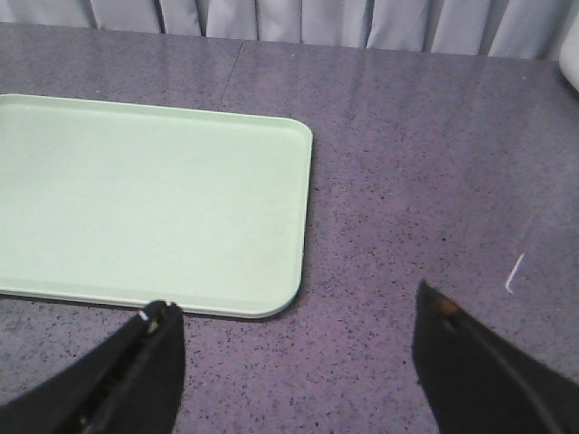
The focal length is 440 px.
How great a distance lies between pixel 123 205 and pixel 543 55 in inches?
25.59

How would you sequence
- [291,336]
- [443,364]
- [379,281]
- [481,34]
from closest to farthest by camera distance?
[443,364] → [291,336] → [379,281] → [481,34]

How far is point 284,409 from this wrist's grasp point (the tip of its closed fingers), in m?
0.184

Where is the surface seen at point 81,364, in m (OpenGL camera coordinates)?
(-0.037, -0.029, -0.082)

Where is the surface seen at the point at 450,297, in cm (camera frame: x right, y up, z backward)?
(12.6, -7.0, -34.3)

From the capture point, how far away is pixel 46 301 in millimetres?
327

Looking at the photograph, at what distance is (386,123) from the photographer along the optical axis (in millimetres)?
530

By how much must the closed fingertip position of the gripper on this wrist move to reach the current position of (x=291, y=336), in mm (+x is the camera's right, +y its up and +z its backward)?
(1, -59, -196)

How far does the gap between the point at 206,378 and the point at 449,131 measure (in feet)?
1.279

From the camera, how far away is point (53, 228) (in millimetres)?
376

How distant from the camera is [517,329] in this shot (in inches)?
12.77

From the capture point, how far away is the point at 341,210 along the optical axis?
413 millimetres

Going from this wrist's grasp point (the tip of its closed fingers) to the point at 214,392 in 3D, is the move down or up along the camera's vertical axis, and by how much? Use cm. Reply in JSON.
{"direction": "down", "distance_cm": 8.5}

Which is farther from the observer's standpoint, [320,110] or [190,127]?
[320,110]

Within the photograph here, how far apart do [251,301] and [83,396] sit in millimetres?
262

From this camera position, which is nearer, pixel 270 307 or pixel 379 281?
pixel 270 307

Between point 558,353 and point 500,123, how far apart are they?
31.1 cm

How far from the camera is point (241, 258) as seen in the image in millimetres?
361

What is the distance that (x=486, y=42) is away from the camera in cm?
68.1

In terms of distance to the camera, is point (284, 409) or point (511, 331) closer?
point (284, 409)

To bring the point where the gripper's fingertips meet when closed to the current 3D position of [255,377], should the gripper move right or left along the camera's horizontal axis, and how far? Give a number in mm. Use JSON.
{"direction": "left", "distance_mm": 23}

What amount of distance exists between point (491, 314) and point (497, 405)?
290 millimetres

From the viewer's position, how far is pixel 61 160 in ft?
1.457

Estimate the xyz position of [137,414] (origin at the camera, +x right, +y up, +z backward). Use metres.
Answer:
(-0.029, -0.040, -0.087)

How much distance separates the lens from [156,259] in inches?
14.03

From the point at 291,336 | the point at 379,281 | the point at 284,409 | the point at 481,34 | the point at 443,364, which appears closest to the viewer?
the point at 443,364

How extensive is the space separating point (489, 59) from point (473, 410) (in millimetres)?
704
